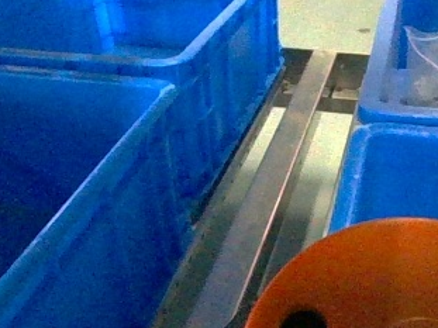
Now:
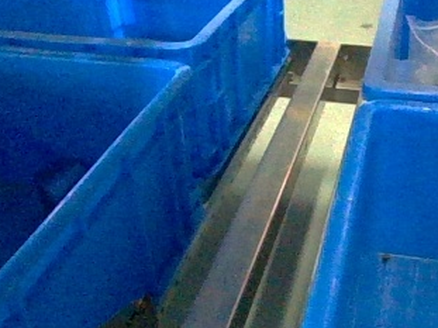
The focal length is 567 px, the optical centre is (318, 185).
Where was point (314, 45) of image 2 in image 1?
[310, 54]
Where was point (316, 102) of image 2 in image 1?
[311, 113]
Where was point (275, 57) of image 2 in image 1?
[269, 66]
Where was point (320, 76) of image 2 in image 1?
[316, 86]
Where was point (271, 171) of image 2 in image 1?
[263, 189]
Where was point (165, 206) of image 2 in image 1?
[150, 234]
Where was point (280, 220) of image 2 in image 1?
[273, 243]
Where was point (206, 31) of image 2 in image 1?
[194, 46]
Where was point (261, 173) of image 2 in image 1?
[253, 192]
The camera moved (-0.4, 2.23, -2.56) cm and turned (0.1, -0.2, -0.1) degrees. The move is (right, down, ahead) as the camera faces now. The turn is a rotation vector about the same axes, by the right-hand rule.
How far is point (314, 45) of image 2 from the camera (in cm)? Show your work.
Match in image 1: (310, 54)
Lens distortion: small
Without the rotation = (310, 54) rotated by (-0.1, 0.2, 0.1) degrees = (312, 55)
Disparity in y = 55 - 45 = 10 px
Pixels from centre = 55 - 185 = -130 px
Depth = (focal length * move down - pixels from centre * move ahead) / disparity = (567 * 2.23 - (-130) * (-2.56)) / 10 = (1264.41 - 332.8) / 10 = 931.61 / 10 = 93.2 cm
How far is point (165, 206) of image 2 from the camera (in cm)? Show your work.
Match in image 1: (150, 234)
Lens distortion: small
Without the rotation = (150, 234) rotated by (-0.1, 0.2, 0.1) degrees = (152, 235)
Disparity in y = 235 - 206 = 29 px
Pixels from centre = 235 - 185 = 50 px
Depth = (focal length * move down - pixels from centre * move ahead) / disparity = (567 * 2.23 - 50 * (-2.56)) / 29 = (1264.41 - (-128)) / 29 = 1392.41 / 29 = 48.0 cm
